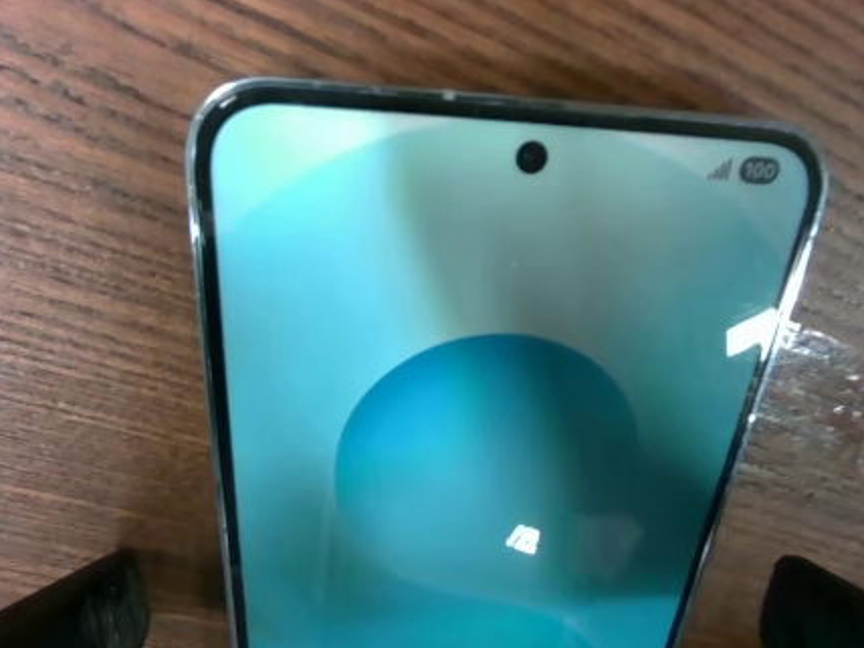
Q1. Distance from the end of the fingers to the phone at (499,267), please.
A1. 0.05m

